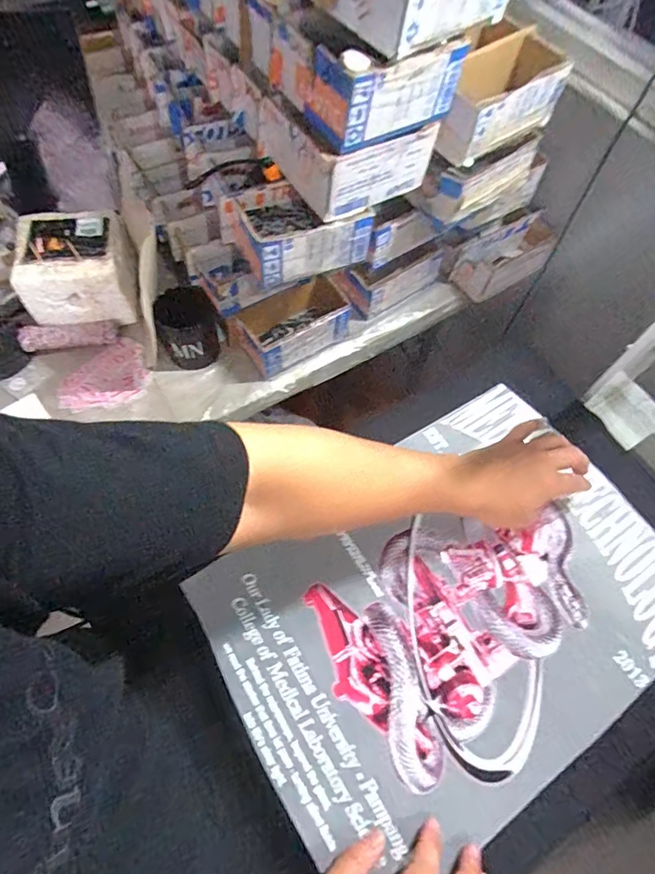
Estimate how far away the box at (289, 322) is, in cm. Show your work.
Edges: (244, 351), (343, 297)
Real size: about 17.0 cm
Apparent size = sqrt((343 - 244)^2 + (351 - 297)^2) = 113 px
Focal length: about 490 px
Distance = focal length * real size / apparent size = 490 * 17.0 / 113 = 73.7 cm
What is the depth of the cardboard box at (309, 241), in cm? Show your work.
Edges: (232, 238), (371, 238)
Real size: about 17.7 cm
Apparent size = 371 - 232 = 139 px
Distance = focal length * real size / apparent size = 490 * 17.7 / 139 = 62.4 cm
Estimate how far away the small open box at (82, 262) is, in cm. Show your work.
Edges: (11, 268), (137, 268)
Real size: about 18.9 cm
Apparent size = 137 - 11 = 126 px
Distance = focal length * real size / apparent size = 490 * 18.9 / 126 = 73.5 cm
